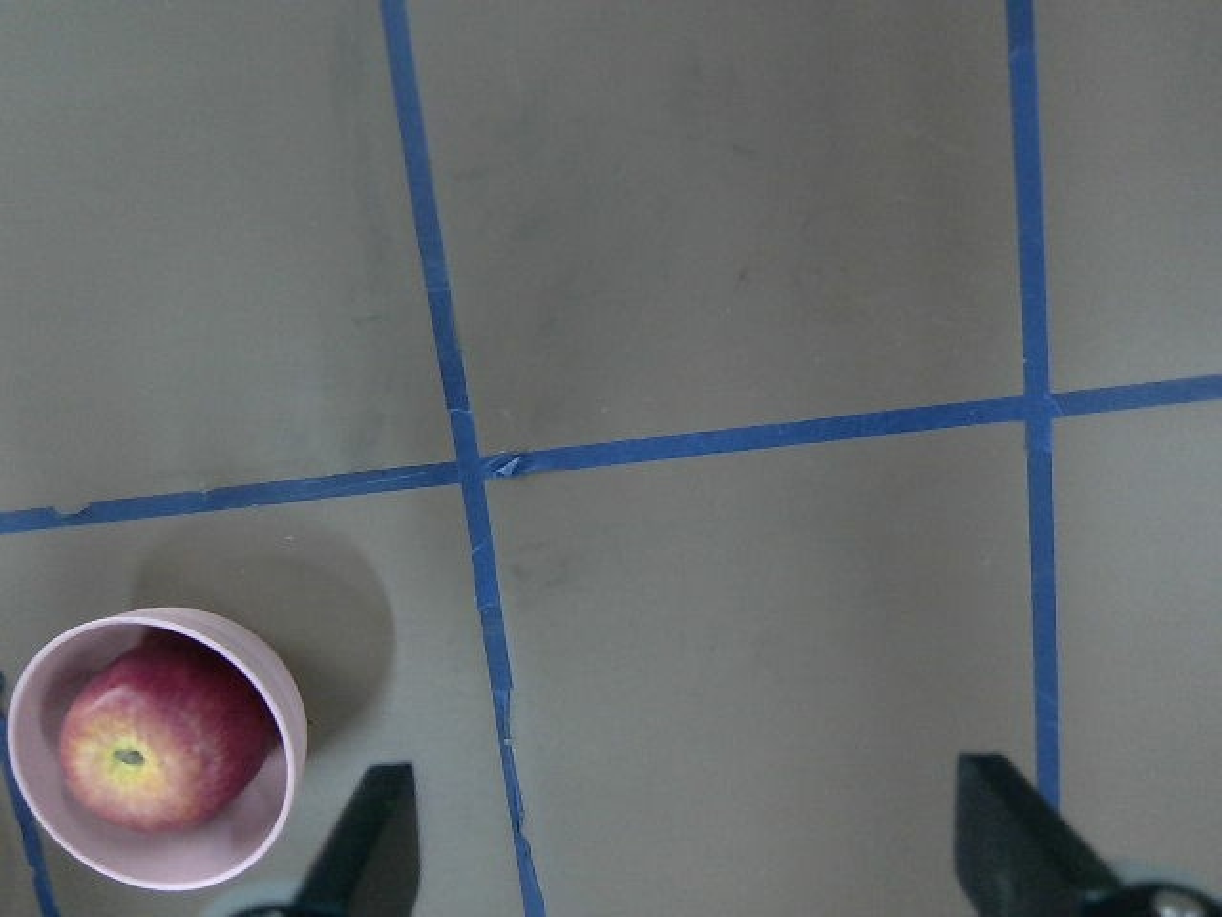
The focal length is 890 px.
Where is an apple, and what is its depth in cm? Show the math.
Location: (167, 734)
Opposite edges: (97, 674), (226, 803)
Size in the image = sqrt((226 - 97)^2 + (803 - 674)^2) = 182 px
Real size: about 7.2 cm
Distance = focal length * real size / size in the image = 890 * 7.2 / 182 = 35.2 cm
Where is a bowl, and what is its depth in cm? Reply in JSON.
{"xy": [193, 858], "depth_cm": 37.5}
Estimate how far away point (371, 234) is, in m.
0.361
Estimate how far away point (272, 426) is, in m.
0.380
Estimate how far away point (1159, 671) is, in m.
0.377
